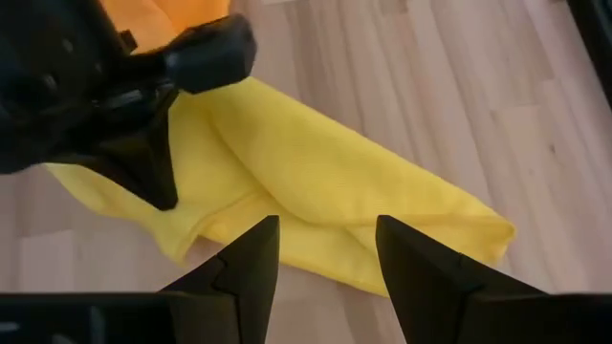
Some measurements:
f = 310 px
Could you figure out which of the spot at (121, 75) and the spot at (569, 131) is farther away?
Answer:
the spot at (569, 131)
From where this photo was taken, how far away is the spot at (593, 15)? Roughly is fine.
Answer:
11 in
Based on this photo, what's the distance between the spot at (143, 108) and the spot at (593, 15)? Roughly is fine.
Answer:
15 in
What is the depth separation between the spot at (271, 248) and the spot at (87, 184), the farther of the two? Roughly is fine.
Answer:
6 in
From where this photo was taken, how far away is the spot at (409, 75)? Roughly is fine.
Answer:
11 in
